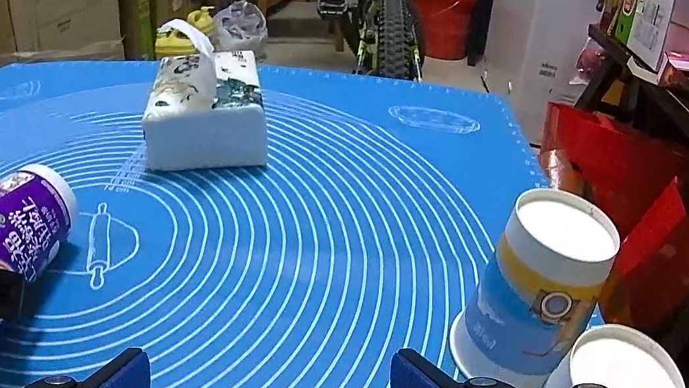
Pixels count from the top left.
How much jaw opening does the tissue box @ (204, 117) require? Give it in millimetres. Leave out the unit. 86
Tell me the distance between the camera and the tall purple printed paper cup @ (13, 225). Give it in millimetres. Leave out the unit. 232
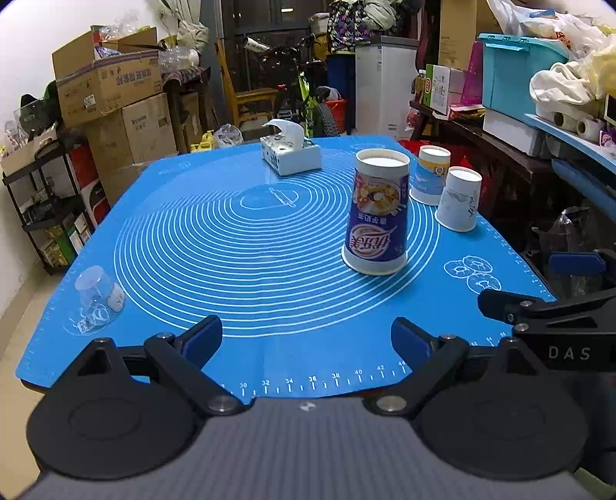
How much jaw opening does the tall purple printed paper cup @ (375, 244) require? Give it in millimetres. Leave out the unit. 60
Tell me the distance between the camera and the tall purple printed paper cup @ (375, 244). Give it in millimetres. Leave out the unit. 297
